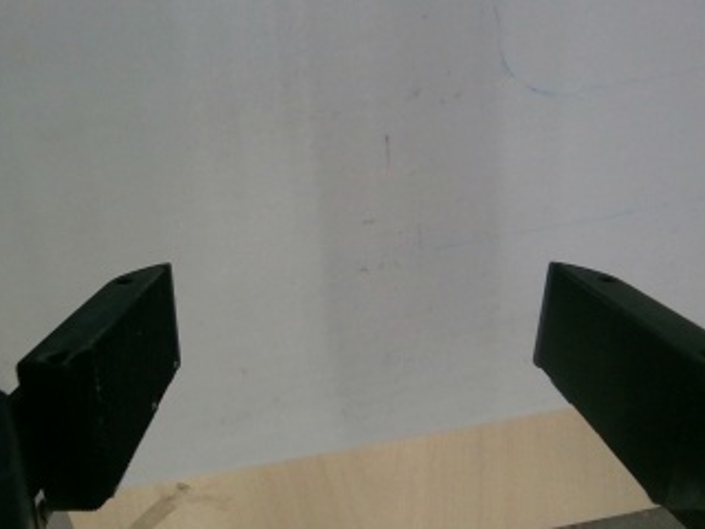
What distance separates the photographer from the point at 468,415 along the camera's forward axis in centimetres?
30.9

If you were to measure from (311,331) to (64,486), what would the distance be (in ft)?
0.687

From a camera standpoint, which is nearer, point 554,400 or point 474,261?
point 474,261

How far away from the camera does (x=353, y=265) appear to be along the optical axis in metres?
0.269

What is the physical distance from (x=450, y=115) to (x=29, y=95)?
0.210m

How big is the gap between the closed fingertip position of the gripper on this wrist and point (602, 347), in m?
0.052

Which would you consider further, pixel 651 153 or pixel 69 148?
pixel 651 153

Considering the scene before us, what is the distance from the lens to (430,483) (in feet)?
1.135

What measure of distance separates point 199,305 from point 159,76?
120 millimetres

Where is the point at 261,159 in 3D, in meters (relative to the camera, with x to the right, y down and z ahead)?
(-0.048, -0.054, 0.245)

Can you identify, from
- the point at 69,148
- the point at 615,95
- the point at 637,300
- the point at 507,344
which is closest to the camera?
the point at 637,300

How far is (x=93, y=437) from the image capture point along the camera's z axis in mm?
67

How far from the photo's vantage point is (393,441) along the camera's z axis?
1.079 ft

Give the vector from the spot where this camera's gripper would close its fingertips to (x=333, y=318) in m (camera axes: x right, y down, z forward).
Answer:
(-0.011, 0.025, 0.164)

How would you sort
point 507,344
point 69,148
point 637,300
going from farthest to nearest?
1. point 507,344
2. point 69,148
3. point 637,300

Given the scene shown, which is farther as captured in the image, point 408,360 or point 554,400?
point 554,400

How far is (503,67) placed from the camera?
25.3 centimetres

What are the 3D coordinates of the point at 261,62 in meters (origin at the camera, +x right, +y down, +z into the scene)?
(-0.045, -0.099, 0.232)

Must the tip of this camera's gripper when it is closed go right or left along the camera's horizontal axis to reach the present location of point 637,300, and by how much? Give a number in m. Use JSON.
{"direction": "right", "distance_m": 0.048}

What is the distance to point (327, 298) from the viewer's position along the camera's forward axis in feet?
0.893

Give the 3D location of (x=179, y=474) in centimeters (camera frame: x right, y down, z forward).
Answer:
(-10.8, 13.1, 28.9)

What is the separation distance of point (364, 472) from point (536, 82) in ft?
0.873

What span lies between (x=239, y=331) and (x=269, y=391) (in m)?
0.042

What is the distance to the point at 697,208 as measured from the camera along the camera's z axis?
0.293 m

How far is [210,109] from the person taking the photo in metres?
0.234

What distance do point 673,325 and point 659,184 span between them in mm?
250

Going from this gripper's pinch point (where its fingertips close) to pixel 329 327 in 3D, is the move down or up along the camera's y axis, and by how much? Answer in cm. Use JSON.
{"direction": "down", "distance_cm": 3.0}
